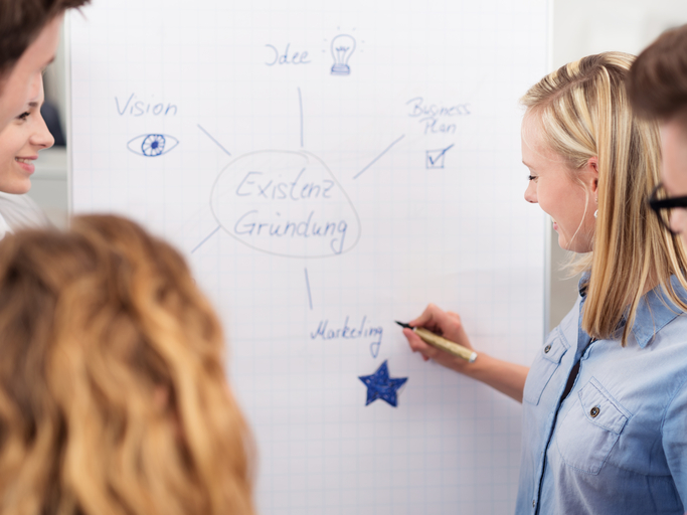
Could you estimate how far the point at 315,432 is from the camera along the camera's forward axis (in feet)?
4.26

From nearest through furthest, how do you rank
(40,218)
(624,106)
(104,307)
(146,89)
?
1. (104,307)
2. (624,106)
3. (146,89)
4. (40,218)

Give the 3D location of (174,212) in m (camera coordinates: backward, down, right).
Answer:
(-1.26, -0.09, -0.32)

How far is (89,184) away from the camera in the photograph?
1.25 metres

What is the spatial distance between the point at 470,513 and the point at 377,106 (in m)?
0.84

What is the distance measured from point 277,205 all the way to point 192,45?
34 cm

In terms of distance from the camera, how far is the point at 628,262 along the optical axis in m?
1.00

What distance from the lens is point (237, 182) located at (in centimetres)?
126

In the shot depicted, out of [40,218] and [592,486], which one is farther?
[40,218]

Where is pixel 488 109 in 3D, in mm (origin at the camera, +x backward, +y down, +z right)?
(-1290, -293, 286)

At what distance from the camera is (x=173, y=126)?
1247 mm

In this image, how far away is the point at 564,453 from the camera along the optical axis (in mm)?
1022

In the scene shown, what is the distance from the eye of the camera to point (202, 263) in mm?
1268

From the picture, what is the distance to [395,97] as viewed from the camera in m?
1.27

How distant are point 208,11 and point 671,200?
895 mm

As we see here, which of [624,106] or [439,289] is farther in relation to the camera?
[439,289]

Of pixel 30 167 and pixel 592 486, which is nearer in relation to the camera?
pixel 592 486

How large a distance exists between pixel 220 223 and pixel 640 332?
0.76 m

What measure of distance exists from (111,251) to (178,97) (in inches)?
29.8

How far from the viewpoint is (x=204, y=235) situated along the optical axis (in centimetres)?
126

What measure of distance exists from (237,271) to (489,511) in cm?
71

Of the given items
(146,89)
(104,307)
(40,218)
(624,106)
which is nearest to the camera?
(104,307)

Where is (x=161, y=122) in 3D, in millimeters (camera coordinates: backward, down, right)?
(-1245, -256, -344)
